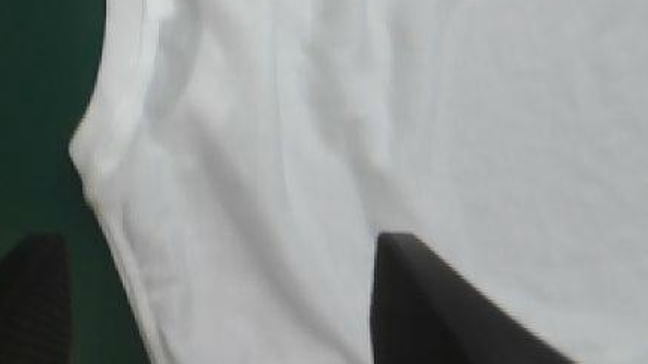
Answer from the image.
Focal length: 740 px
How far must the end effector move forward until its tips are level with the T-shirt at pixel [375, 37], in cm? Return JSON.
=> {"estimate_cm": 22.9}
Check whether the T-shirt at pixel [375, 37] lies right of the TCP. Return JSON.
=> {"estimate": true}
